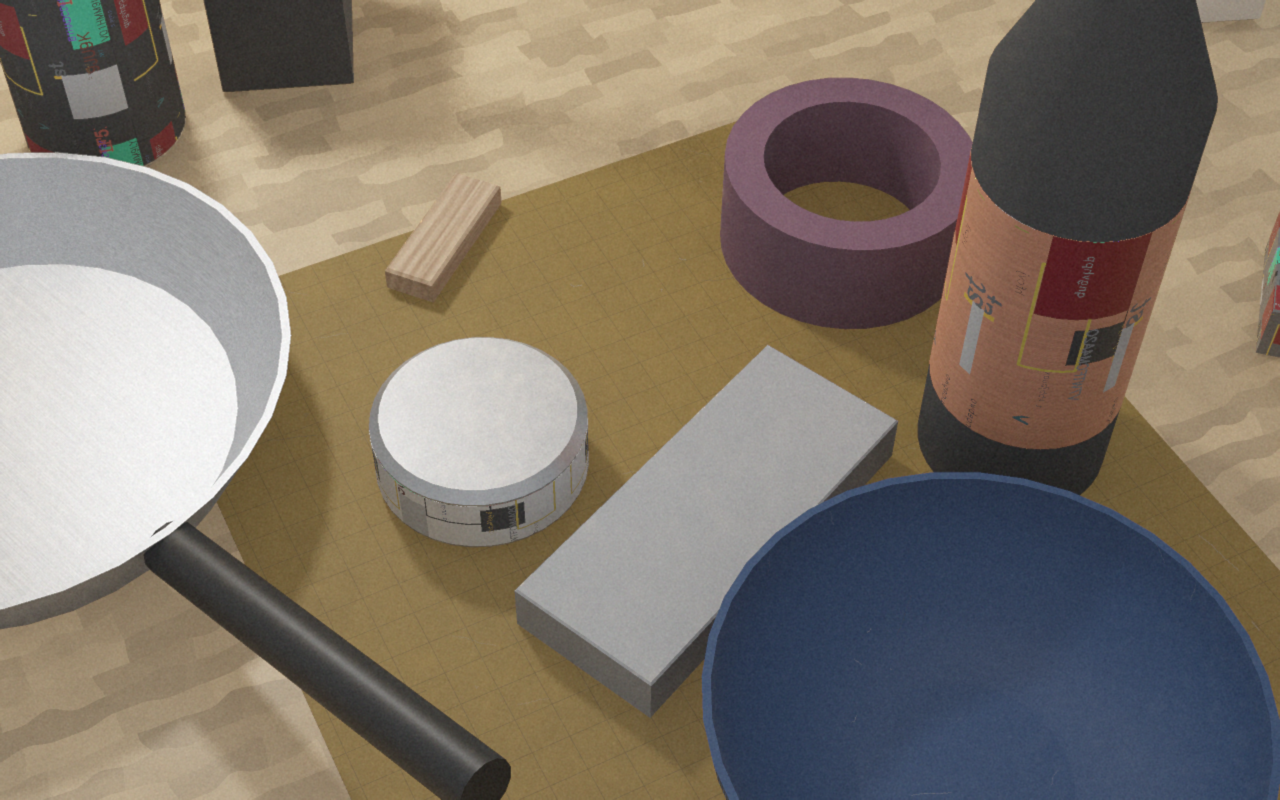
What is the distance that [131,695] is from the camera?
67.1 centimetres

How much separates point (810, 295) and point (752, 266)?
0.096 feet

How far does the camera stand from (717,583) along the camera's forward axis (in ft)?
2.219

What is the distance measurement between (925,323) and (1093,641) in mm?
178

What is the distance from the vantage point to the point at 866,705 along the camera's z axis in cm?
66.5

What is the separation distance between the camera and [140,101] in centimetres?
82.3

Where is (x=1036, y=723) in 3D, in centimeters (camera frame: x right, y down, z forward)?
(14.3, 11.6, 66.2)

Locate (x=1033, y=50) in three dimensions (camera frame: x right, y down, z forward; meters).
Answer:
(0.126, -0.112, 0.589)

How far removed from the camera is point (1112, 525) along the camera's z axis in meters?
0.657

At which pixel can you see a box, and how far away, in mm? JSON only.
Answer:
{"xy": [698, 525], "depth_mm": 693}

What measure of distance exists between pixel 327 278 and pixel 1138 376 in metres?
0.351

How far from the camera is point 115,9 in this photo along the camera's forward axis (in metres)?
0.783

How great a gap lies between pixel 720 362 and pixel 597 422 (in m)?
0.061

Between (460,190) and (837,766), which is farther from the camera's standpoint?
(460,190)

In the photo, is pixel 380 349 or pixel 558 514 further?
pixel 380 349

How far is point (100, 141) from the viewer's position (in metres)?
0.826

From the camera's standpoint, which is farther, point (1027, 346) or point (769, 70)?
point (769, 70)

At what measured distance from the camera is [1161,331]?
79.3 cm
